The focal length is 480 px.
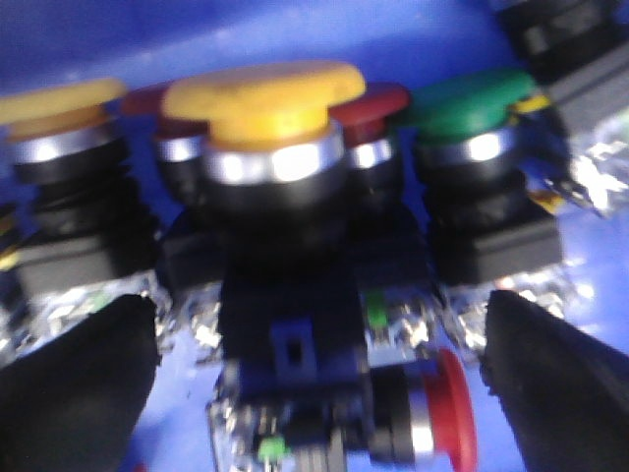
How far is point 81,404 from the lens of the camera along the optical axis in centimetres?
7.5

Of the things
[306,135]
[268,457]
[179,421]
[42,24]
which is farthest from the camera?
[179,421]

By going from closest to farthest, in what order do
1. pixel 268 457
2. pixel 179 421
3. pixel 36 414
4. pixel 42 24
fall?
pixel 36 414
pixel 268 457
pixel 42 24
pixel 179 421

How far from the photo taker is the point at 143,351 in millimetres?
95

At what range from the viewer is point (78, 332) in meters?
0.082

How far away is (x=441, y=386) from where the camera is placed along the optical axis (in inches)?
5.73

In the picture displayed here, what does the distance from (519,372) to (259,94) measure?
70 millimetres

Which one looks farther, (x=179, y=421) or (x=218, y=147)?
(x=179, y=421)

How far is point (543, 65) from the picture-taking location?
0.126 m

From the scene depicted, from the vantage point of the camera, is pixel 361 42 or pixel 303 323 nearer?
pixel 303 323

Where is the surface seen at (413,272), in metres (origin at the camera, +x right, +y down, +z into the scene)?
(0.026, 0.016, 0.130)

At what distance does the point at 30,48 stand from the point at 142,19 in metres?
0.034

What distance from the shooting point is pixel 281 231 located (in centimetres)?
9.2

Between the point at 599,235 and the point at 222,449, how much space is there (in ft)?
0.457

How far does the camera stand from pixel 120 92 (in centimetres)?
12.3

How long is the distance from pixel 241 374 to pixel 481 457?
12.7 cm

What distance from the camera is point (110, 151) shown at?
124 millimetres

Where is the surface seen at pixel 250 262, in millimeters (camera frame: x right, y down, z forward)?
(-13, 10, 97)

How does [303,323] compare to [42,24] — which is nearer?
[303,323]

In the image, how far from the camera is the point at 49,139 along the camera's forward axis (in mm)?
115

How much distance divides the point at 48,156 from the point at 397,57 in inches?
3.87

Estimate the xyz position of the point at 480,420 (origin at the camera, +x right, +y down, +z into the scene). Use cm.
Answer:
(6.0, 7.5, 17.6)

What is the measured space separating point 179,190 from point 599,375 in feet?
0.323
